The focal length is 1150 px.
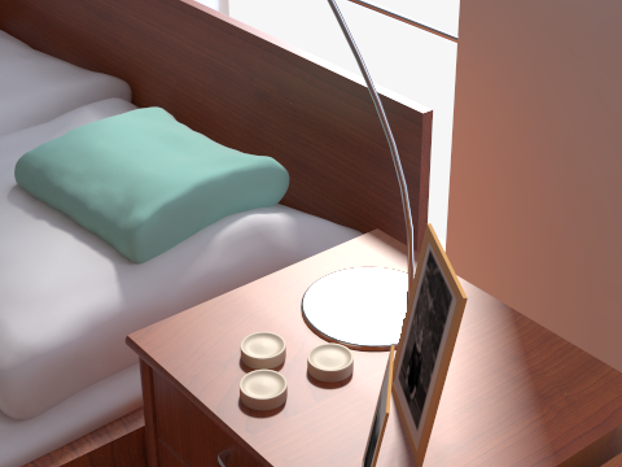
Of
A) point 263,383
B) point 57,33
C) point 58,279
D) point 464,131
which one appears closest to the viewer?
point 263,383

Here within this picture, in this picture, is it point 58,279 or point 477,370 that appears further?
point 58,279

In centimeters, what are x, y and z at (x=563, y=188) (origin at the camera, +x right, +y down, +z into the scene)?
(37, -7, 168)

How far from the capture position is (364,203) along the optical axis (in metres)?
1.64

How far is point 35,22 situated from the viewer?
7.70ft

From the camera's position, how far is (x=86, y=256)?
4.86ft

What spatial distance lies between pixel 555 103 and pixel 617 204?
0.17 m

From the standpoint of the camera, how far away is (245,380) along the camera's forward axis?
1.20 meters

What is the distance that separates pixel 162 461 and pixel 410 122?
0.53 meters

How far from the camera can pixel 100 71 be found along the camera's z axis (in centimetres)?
218

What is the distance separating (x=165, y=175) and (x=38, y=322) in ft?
0.87

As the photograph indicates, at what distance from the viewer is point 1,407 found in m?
1.34

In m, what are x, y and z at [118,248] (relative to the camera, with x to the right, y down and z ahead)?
(-0.25, 0.02, 1.47)

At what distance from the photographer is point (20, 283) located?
1441 mm

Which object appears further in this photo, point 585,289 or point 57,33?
point 57,33

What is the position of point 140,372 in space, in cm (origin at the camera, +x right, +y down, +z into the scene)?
(-19, 16, 131)

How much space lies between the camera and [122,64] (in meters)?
2.10

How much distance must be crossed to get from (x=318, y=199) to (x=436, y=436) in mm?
650

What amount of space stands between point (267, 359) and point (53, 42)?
1.29 m

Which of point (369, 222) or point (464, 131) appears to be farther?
point (464, 131)

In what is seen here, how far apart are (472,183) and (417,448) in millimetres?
790

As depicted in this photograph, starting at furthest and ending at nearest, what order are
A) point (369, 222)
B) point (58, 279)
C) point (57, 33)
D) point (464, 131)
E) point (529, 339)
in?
point (57, 33)
point (464, 131)
point (369, 222)
point (58, 279)
point (529, 339)

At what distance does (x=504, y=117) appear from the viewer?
1723 mm
